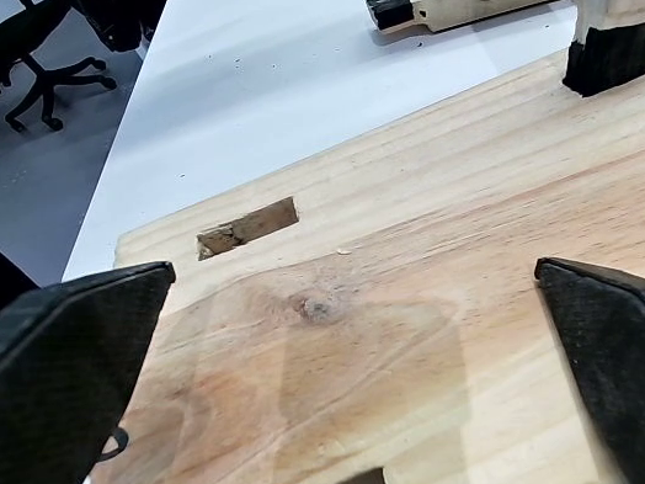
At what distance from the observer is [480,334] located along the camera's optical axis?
90 millimetres

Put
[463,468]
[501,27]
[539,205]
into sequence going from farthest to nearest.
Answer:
[501,27] → [539,205] → [463,468]

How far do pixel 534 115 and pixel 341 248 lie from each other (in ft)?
0.267

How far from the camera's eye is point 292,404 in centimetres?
9.0

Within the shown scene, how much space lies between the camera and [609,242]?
9.4 cm

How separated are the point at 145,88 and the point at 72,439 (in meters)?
0.314

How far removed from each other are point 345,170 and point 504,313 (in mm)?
73

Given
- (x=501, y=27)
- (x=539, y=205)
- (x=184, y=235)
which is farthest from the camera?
(x=501, y=27)

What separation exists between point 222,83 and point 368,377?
0.249m

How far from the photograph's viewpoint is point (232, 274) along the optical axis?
12.2 centimetres

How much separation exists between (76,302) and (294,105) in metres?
0.183

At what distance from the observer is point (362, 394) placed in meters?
0.088

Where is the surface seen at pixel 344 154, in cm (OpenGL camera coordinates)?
(0.8, 3.3, -14.2)

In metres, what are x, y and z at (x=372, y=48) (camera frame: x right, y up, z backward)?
(0.031, 0.119, -0.231)

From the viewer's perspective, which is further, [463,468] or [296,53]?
[296,53]

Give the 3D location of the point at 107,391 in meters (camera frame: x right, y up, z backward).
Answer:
(-0.042, -0.029, -0.075)

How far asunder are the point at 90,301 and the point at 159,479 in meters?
0.048

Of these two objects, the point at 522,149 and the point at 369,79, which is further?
the point at 369,79

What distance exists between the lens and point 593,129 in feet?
0.376

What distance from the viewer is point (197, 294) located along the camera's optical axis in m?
0.120

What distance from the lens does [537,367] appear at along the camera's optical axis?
8.4 cm

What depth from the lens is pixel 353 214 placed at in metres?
0.122

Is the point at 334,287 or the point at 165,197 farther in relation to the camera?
the point at 165,197
